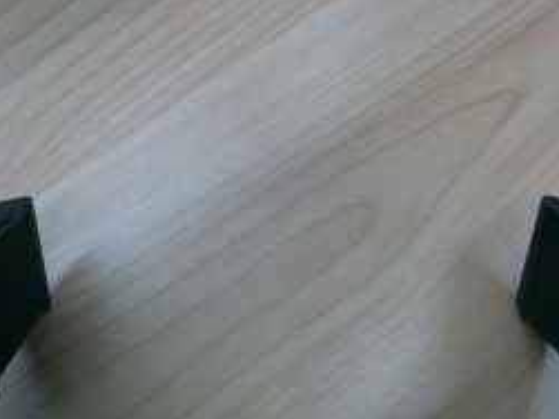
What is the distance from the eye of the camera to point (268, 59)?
120 mm

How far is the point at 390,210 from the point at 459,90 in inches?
1.48

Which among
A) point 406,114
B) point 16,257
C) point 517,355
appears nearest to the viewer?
point 16,257

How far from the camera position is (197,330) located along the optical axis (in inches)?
3.63

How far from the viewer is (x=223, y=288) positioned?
0.096 metres

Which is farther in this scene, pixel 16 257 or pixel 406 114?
pixel 406 114

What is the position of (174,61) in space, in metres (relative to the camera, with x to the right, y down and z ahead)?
(-0.026, -0.036, 0.118)

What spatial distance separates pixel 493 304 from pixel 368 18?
0.076 m

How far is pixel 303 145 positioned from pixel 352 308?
3.8 centimetres

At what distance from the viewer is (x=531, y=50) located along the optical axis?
0.126m

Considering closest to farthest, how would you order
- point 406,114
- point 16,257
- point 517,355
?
point 16,257 < point 517,355 < point 406,114

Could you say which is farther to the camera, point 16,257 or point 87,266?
point 87,266

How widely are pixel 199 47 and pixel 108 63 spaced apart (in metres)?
0.023

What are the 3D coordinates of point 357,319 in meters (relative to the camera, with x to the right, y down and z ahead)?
(0.015, 0.022, 0.095)

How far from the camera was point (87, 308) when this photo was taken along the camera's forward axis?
0.303ft

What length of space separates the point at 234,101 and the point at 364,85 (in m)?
0.031

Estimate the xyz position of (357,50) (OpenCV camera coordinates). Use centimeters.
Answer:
(1.9, -3.9, 12.3)

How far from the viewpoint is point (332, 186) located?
0.107m

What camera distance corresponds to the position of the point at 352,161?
0.110m

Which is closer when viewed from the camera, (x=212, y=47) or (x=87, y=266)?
(x=87, y=266)

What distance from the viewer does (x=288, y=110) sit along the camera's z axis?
11.4 centimetres

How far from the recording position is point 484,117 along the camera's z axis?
0.383 feet
